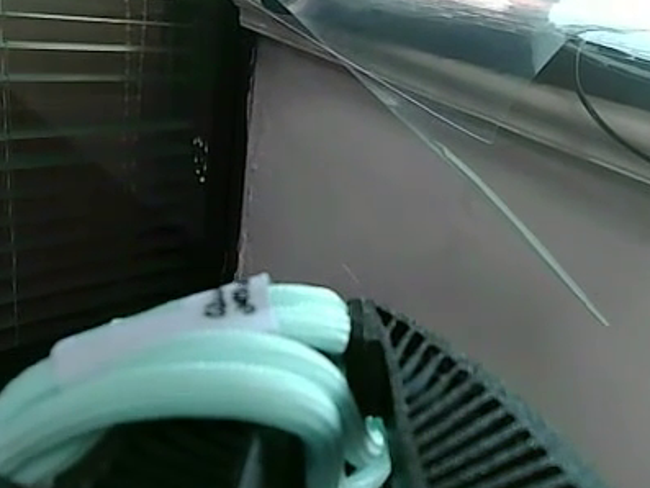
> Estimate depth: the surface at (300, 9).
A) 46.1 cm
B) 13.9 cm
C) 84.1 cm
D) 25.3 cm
A) 46.1 cm
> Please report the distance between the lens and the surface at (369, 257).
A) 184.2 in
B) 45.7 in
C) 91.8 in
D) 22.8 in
D) 22.8 in
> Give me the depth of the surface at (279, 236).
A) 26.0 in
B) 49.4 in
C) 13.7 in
A) 26.0 in
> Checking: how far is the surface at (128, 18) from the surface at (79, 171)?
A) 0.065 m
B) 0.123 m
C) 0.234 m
B) 0.123 m
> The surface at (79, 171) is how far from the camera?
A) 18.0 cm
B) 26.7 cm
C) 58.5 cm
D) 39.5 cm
C) 58.5 cm
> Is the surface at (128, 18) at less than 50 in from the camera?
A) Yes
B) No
A) Yes
